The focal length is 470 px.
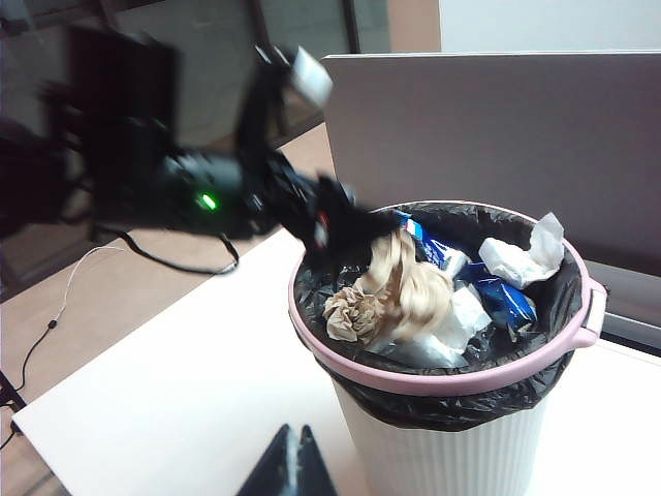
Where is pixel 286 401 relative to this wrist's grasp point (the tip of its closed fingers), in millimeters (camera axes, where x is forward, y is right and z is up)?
(553, -60, -177)

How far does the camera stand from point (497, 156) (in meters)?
0.739

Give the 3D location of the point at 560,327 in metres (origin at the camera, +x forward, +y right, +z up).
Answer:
(0.331, 0.157, -0.056)

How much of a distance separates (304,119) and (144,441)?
344.9cm

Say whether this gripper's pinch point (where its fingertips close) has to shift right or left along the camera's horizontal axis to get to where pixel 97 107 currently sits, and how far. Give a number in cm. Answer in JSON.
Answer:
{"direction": "left", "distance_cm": 11.6}

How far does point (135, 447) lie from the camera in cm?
62.9

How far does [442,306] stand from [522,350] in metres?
0.062

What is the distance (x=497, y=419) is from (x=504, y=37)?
1.809 metres

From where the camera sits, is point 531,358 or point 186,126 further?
point 186,126

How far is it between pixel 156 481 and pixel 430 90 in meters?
0.677

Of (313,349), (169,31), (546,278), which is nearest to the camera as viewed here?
(313,349)

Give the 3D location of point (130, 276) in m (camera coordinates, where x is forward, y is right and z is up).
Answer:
(2.504, -1.093, -0.159)

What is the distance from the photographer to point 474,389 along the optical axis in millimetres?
308

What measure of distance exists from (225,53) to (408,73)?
111.68 inches

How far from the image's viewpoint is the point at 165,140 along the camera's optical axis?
27.8 centimetres

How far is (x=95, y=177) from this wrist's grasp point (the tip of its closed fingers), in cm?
22.1

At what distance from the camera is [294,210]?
0.930ft

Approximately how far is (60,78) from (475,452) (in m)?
0.379

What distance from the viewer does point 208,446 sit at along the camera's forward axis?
611mm

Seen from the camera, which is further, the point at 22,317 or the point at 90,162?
the point at 22,317

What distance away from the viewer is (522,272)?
388 millimetres

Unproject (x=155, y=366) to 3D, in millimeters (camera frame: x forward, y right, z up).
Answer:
(758, -291, -192)

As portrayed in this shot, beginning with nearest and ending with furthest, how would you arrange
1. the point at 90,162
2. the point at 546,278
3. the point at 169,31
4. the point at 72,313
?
the point at 90,162, the point at 546,278, the point at 72,313, the point at 169,31

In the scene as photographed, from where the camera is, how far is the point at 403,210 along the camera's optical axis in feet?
1.662

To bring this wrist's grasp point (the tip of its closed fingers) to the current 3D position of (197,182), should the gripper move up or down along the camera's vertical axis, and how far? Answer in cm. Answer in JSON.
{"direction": "up", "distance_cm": 7.7}

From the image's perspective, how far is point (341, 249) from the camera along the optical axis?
1.001 ft

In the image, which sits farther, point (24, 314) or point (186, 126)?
point (186, 126)
